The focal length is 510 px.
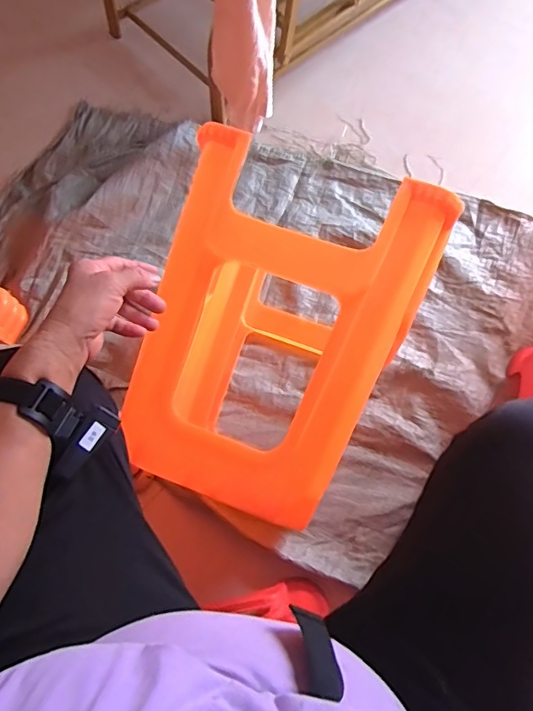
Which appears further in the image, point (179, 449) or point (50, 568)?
point (179, 449)

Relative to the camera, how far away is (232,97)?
1.069m

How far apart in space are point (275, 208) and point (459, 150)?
1.506 feet

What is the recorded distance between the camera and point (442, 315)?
3.354 ft

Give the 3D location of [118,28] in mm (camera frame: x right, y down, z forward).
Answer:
(-386, -852, 1334)

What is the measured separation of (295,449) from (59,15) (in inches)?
61.41

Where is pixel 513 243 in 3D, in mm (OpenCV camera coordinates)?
(517, -234, 1073)

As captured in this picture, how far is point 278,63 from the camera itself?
1.116m

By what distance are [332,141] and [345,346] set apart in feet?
2.373

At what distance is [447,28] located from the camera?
1267 millimetres

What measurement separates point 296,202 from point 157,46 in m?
0.680

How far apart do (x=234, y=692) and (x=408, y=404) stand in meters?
0.731

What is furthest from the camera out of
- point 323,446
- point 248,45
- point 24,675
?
point 248,45

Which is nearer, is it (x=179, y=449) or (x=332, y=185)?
(x=179, y=449)

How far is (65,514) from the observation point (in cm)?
45.4

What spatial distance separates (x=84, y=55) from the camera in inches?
53.61

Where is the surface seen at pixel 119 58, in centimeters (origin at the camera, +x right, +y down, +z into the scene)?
(-40.0, -80.7, 139.1)

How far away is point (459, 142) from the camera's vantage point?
118.6 cm

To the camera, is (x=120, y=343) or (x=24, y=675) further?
(x=120, y=343)

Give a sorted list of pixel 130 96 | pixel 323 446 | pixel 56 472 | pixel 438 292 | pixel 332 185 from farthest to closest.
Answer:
pixel 130 96, pixel 332 185, pixel 438 292, pixel 323 446, pixel 56 472

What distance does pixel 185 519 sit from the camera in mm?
902

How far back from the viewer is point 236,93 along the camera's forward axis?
41.30 inches

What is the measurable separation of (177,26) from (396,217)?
1108 mm
